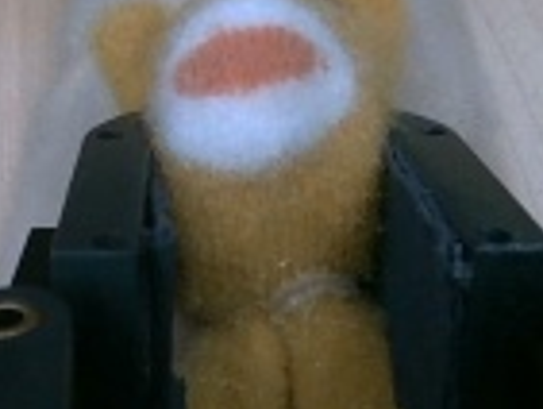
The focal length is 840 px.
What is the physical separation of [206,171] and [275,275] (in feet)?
0.048

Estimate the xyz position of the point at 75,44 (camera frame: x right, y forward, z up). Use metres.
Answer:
(-0.048, 0.197, 0.039)

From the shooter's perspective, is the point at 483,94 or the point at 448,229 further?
the point at 483,94

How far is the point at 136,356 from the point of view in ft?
0.250

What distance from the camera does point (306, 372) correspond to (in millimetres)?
98

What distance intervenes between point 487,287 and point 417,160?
0.021 metres

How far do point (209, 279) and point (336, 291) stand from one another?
1.5 centimetres

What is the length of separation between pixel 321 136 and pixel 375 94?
0.042ft

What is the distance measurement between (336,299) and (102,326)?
0.034 meters

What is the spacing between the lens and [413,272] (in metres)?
0.087

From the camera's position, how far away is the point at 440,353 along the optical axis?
0.264ft

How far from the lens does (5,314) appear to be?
0.069 m

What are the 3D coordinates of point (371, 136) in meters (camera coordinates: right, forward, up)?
(0.011, 0.099, 0.008)

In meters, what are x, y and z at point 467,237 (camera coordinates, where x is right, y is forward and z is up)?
(0.017, 0.077, -0.003)

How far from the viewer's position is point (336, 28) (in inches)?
4.29

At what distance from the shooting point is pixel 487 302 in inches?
3.02

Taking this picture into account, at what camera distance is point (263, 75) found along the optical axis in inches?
3.90

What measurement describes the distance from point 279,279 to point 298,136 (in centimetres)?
1.7

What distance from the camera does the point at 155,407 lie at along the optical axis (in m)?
0.083
